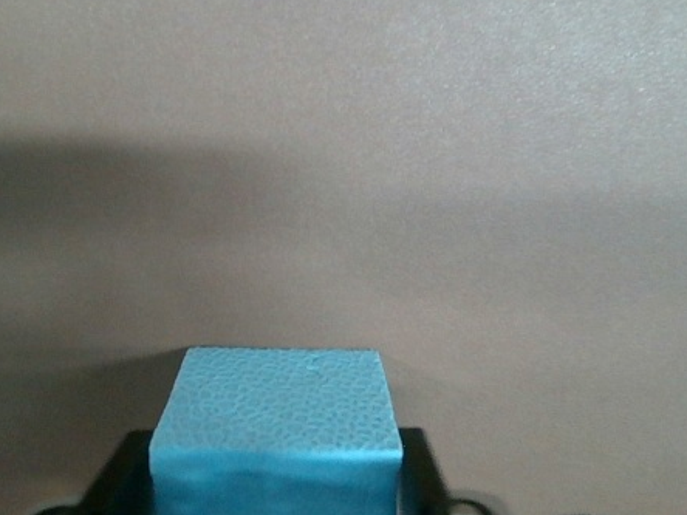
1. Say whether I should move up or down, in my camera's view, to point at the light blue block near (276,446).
up
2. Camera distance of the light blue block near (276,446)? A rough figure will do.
5 inches
